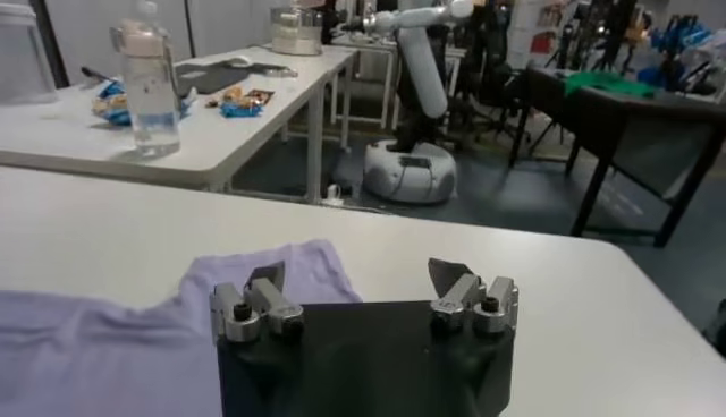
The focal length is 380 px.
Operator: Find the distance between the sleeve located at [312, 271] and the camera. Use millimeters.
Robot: Maybe 393mm.
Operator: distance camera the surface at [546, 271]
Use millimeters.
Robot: Close to 431mm.
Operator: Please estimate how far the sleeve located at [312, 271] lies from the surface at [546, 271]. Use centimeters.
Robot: Looks like 26.6cm.
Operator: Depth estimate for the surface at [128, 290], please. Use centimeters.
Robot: Approximately 34.6cm.
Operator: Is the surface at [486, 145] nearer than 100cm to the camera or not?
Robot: No.
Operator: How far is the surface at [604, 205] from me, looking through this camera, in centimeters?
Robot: Depth: 245.5cm.
